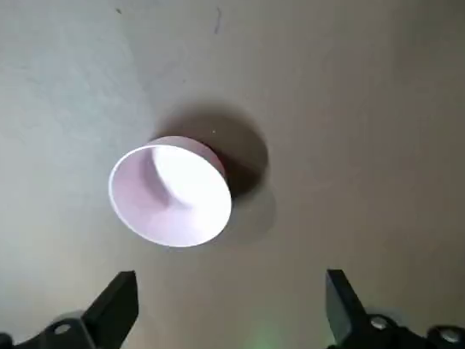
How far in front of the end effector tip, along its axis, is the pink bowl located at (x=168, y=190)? 218 millimetres
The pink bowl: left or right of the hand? left
